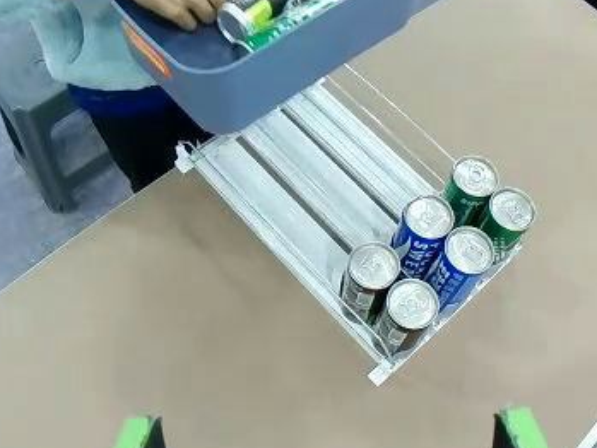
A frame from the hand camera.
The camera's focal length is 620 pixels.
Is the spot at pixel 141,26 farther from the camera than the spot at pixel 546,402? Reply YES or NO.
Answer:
NO
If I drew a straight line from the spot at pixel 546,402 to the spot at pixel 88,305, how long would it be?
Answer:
55.2 centimetres
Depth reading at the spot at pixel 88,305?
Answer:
69.8 centimetres
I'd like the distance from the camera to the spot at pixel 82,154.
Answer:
180.8 centimetres
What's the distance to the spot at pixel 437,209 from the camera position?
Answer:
61.0 centimetres
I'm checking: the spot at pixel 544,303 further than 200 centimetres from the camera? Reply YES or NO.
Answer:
NO
